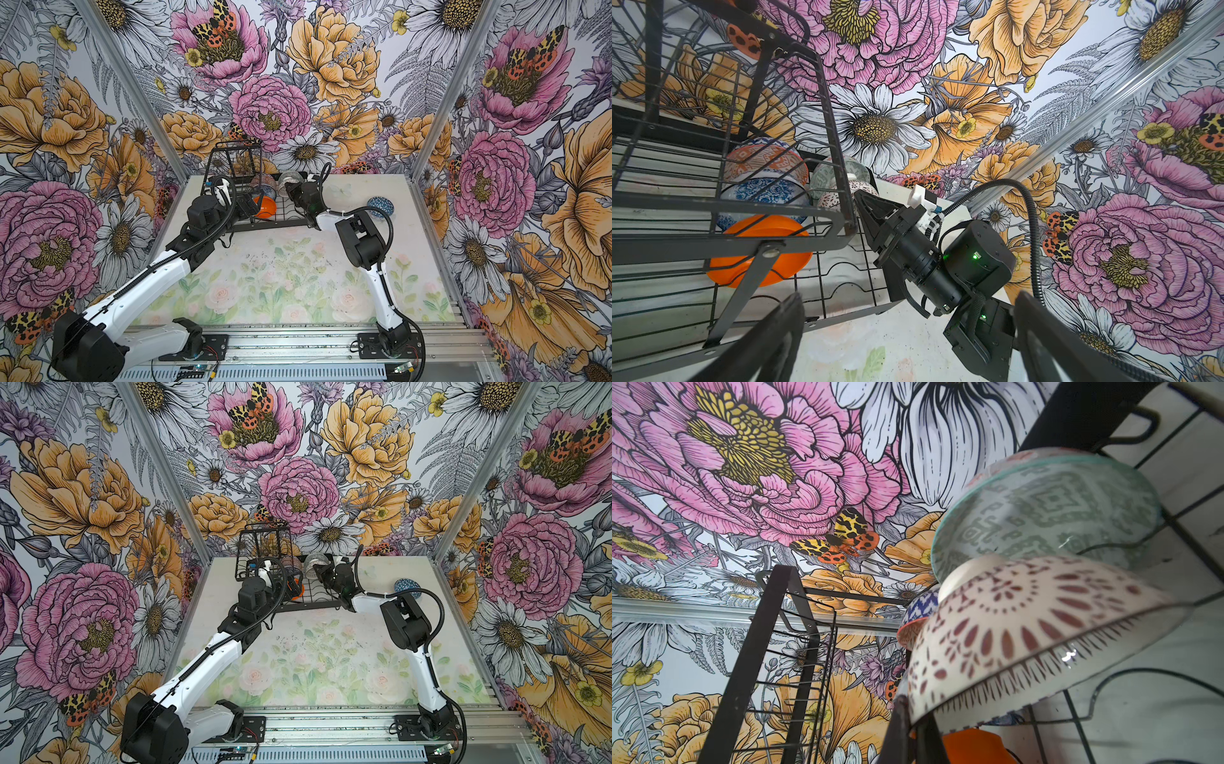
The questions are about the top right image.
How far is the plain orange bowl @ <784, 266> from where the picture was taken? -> approximately 310 millimeters
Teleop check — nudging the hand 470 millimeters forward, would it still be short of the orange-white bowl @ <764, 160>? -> no
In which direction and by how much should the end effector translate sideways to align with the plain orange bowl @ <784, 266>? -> 183 millimeters to the left
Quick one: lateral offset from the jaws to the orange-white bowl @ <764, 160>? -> 206 millimeters to the left
